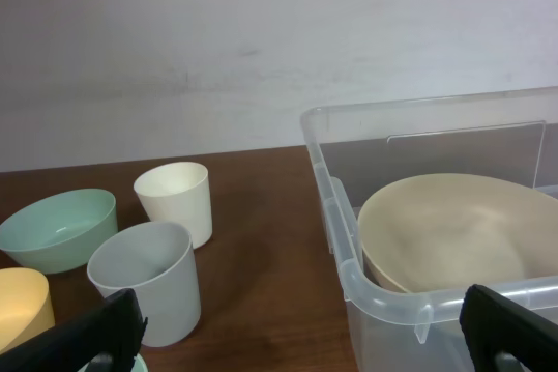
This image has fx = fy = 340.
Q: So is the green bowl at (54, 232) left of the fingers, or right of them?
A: Left
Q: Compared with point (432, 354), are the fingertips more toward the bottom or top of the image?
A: Top
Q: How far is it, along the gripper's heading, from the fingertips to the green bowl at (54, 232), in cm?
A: 27.5 centimeters
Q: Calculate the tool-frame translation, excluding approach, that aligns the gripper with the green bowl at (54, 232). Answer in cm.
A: 31.4 centimeters to the left, 16.2 centimeters down
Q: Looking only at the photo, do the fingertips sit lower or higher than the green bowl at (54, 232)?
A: Lower
